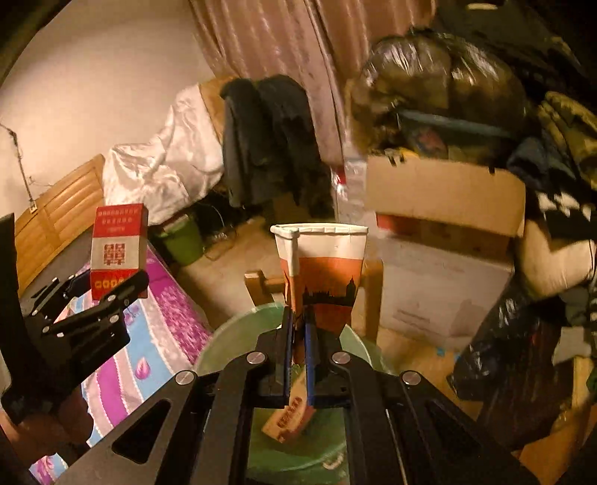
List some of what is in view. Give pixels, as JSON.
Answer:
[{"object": "black bag", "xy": [515, 343]}]

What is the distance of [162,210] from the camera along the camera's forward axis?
121.0 cm

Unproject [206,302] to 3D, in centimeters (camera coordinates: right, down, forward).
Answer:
(-50.4, 26.4, 118.1)

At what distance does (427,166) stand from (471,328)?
530mm

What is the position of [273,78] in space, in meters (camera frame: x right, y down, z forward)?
(-0.132, -0.956, 0.972)

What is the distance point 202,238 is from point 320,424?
1.516m

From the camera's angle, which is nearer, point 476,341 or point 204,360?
point 204,360

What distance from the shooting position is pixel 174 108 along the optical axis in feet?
4.820

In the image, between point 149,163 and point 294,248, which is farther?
point 149,163

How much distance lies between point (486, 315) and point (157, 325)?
0.851 m

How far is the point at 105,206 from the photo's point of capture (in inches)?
6.22

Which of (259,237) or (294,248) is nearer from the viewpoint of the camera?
(294,248)

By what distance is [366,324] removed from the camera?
0.450 m

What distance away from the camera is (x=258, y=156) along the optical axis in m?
1.098

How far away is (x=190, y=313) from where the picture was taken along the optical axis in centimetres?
42.3

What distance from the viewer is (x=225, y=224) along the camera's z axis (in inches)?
64.63

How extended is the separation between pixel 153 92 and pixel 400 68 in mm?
2210

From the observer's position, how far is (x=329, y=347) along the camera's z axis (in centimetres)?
9.2
